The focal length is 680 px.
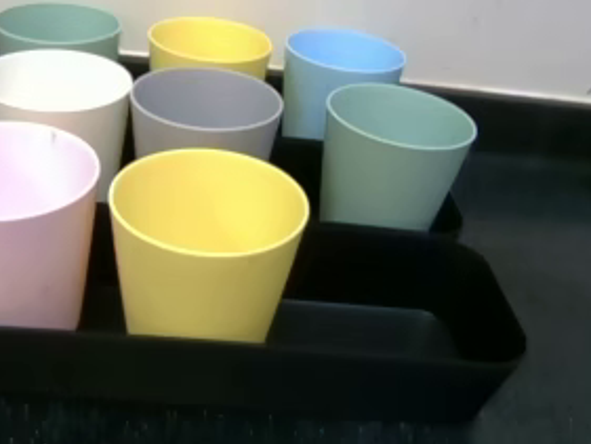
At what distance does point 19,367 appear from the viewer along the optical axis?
25.5cm

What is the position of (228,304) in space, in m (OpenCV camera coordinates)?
(-0.025, 0.030, 0.247)

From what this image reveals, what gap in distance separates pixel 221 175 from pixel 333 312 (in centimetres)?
10.2

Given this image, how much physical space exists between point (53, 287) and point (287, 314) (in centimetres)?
12.1

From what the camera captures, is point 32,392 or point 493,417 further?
point 493,417

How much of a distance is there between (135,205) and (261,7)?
0.240m

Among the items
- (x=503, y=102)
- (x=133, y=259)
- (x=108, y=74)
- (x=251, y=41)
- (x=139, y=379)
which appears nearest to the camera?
(x=133, y=259)

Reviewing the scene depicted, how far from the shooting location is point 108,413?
27.0 centimetres

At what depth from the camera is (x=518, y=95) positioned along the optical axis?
20.04 inches

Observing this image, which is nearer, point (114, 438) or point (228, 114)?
point (114, 438)

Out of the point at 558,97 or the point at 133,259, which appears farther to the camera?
the point at 558,97

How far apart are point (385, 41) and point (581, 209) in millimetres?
176

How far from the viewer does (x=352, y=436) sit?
282 mm

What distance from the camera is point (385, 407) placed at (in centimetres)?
27.9

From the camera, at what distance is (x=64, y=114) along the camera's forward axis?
0.296 m

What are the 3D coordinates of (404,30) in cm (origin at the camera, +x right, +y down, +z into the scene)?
(7.3, -13.1, 47.6)

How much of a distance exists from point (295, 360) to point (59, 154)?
126 mm

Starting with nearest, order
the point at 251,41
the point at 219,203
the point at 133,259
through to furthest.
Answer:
the point at 133,259
the point at 219,203
the point at 251,41

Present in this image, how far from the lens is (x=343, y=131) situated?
32.8 cm

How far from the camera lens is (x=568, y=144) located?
52.2cm

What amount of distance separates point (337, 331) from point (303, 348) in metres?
0.081

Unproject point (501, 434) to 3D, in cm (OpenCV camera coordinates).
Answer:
(8.6, 9.0, 29.6)

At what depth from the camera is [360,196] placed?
13.40 inches
